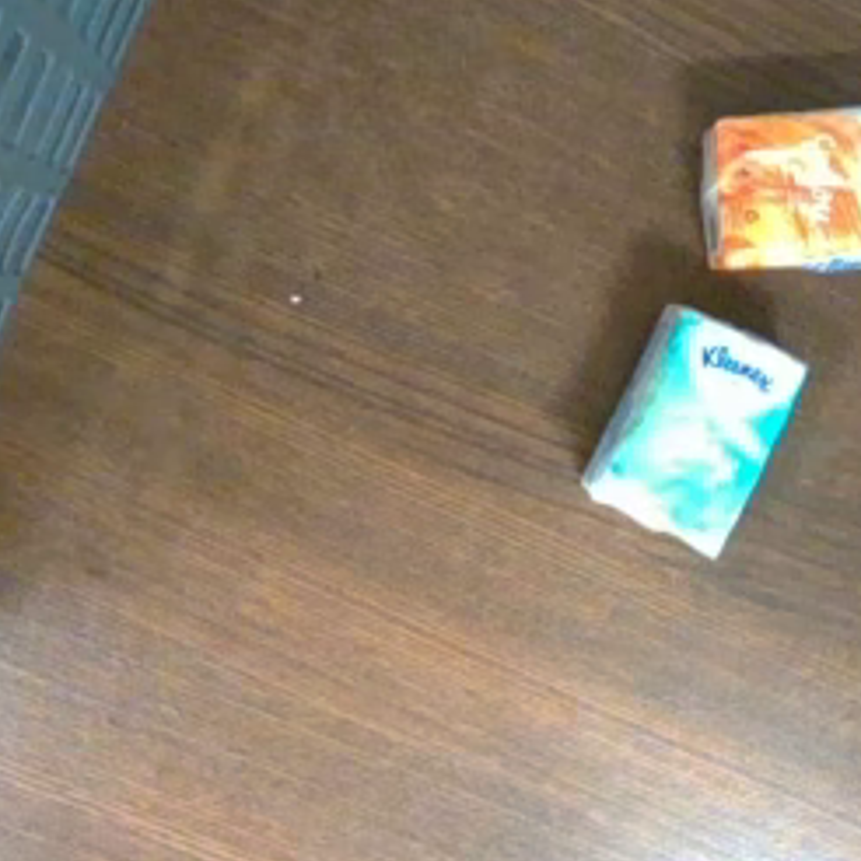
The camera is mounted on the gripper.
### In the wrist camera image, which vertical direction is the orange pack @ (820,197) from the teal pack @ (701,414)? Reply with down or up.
Up.

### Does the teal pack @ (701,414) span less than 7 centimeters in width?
Yes.

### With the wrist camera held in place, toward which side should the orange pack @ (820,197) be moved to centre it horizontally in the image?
Left.

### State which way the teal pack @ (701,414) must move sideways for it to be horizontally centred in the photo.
Left.

